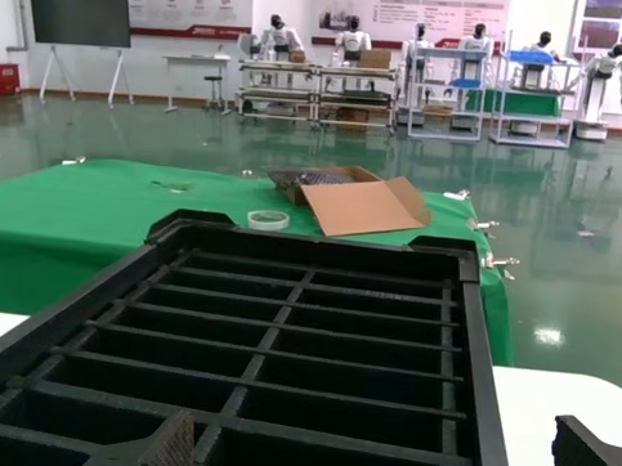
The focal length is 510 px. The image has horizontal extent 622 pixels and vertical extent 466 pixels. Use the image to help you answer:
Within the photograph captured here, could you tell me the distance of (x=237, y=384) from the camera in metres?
0.355

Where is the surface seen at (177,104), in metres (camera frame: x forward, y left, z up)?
(7.334, 1.927, 1.855)

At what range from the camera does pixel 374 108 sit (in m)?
5.882

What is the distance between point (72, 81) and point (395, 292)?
8171mm

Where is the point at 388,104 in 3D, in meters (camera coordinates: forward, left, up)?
(5.819, -0.907, 1.503)

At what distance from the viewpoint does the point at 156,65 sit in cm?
722.3

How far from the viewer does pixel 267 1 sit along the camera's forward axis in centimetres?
652.8

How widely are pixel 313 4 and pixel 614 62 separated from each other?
368.7 cm

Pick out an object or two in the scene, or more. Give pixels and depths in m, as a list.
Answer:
- tape roll (269, 219): 1.097 m

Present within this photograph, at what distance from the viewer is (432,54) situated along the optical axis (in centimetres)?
559.3

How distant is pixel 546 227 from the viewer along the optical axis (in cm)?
342.2

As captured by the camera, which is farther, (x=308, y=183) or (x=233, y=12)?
(x=233, y=12)

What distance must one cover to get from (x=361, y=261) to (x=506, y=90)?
18.204 feet

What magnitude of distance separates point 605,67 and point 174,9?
5.605m

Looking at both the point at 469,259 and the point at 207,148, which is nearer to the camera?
the point at 469,259

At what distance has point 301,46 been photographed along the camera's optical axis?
5.994m

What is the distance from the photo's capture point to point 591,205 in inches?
154.92

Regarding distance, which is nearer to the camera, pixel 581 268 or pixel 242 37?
pixel 581 268
